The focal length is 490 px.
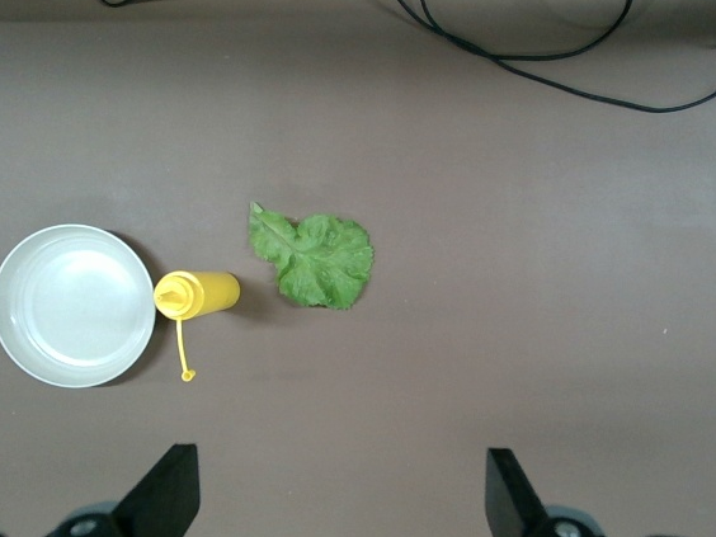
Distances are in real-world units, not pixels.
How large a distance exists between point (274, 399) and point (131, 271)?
9.28 inches

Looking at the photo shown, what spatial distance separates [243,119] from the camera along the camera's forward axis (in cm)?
61.7

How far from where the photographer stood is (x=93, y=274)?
2.029 feet

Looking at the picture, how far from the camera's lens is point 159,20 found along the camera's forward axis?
622 mm

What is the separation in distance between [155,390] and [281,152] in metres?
0.336

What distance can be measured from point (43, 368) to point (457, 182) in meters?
0.557

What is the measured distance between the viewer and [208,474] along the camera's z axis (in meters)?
0.619

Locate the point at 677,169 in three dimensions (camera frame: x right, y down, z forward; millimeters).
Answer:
(397, -123, 592)

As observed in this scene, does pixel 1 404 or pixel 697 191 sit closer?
pixel 697 191

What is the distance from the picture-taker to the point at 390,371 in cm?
60.8

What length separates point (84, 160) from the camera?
626 mm

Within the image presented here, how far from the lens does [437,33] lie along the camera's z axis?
1.988ft

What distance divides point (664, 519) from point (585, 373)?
0.212m

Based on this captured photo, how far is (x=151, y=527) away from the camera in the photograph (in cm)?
12.0

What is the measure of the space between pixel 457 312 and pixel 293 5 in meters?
0.430

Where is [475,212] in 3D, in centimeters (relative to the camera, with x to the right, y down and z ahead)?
(14.5, -6.9, 60.4)

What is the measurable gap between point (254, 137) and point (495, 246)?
1.074 ft

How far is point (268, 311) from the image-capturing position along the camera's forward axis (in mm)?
616

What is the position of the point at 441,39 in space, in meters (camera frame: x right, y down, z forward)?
(0.103, -0.282, 0.606)
